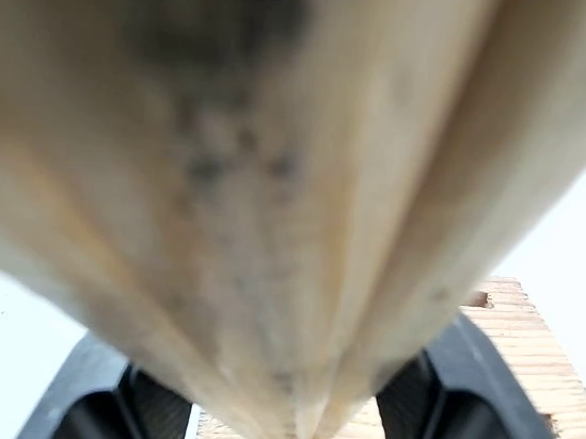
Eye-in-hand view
Input: Tell me the distance between the camera and pixel (130, 231). Give it in millimeters. Answer in JSON.
Output: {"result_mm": 47}
Input: What distance is pixel (40, 97) from the camera at in millimeters? Answer in JSON.
Output: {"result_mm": 40}
Input: Estimate how far pixel (113, 108) lies from pixel (172, 346) in the physical scene. Give it in millimeters. Answer in JSON.
Output: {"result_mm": 43}
Input: Pixel (130, 231) from pixel (489, 347), distance in millimeters? Answer in JSON.
Output: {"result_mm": 66}
Input: What's the distance from my viewpoint to pixel (489, 347) in millimeters? Answer in JSON.
Output: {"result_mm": 61}
Input: What's the camera's distance to pixel (172, 346) in millimeters? Answer in JSON.
Output: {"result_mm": 61}
Input: Say the depth of pixel (113, 108). Give it in millimeters. Answer in JSON.
Output: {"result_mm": 40}
Input: What's the range from the camera to pixel (206, 239) in millimeters? Answer in JSON.
Output: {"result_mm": 48}
